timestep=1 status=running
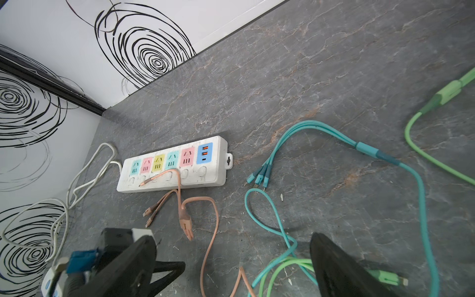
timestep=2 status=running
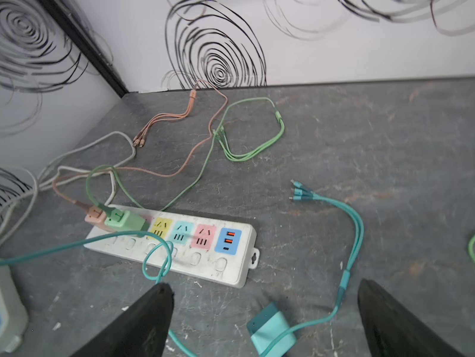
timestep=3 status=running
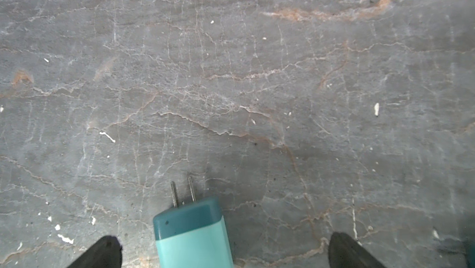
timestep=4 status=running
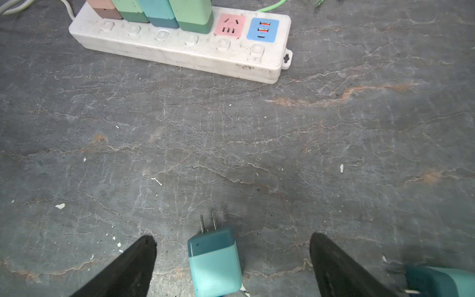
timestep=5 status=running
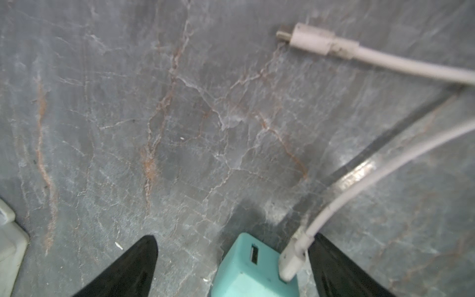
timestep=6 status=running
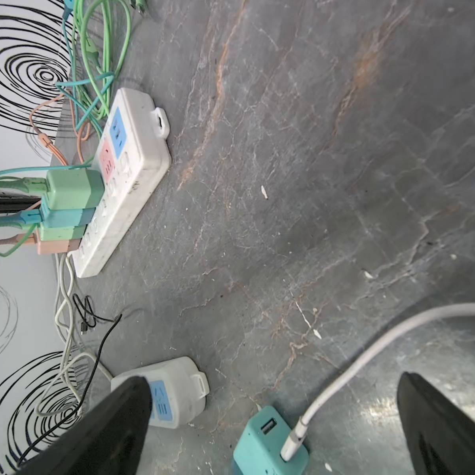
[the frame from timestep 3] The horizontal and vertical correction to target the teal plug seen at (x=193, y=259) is 1.7 cm left and 4.2 cm down.
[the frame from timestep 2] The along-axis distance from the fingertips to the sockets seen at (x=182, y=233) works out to 18.3 cm.
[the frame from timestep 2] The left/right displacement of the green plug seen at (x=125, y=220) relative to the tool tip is 20.4 cm left.
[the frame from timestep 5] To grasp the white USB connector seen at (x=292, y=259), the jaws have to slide right.
